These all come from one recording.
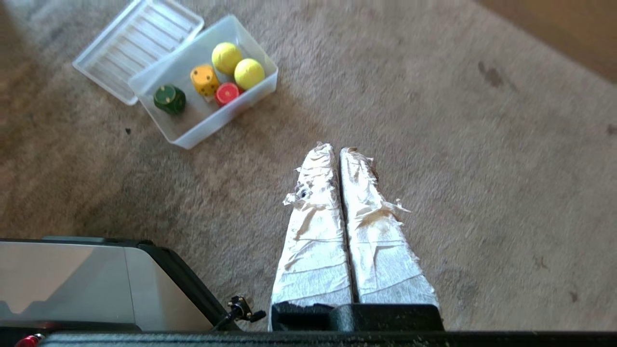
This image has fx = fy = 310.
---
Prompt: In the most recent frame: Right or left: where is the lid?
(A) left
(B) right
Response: (A) left

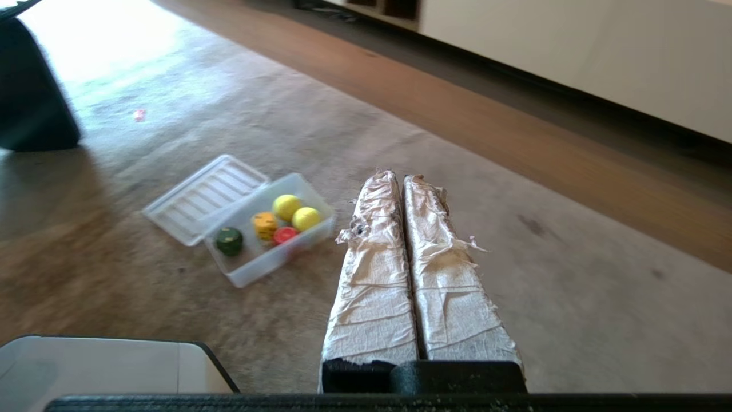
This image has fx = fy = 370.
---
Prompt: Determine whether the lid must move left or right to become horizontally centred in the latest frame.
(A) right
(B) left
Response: (A) right

